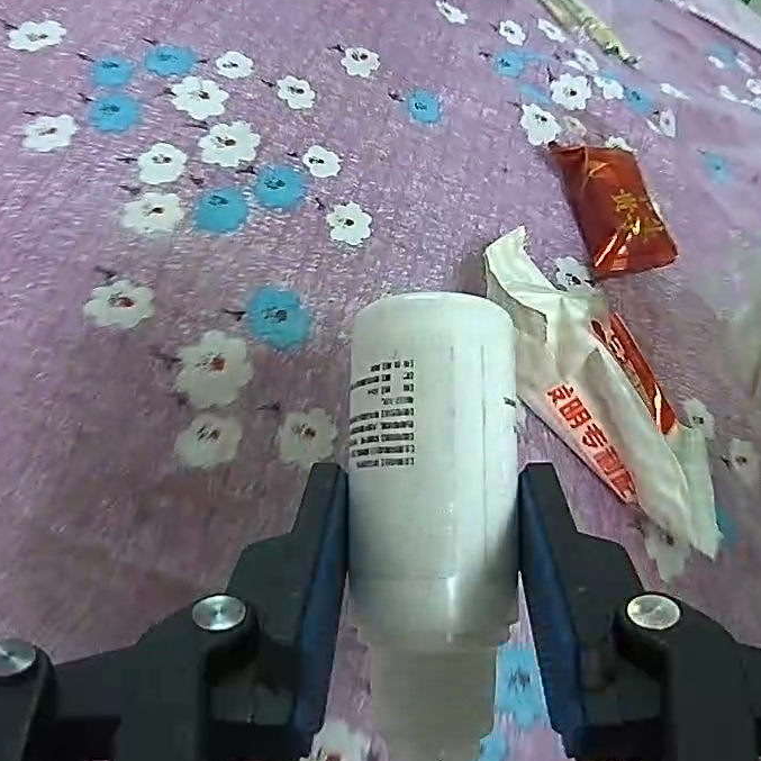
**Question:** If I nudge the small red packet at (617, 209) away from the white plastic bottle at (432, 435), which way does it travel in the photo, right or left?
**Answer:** right

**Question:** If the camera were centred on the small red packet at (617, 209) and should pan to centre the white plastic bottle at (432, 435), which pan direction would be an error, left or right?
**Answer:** right

